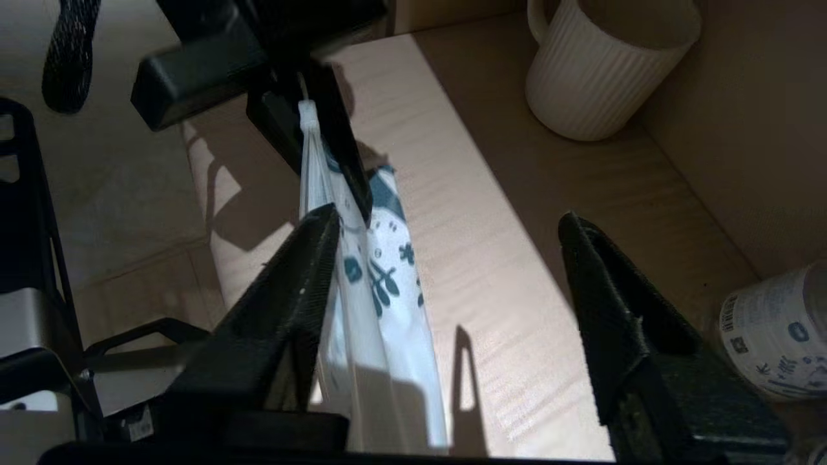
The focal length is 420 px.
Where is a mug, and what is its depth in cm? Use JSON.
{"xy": [601, 64], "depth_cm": 27.5}
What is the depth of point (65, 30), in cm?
13.5
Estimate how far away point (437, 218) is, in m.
0.298
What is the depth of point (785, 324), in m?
0.217
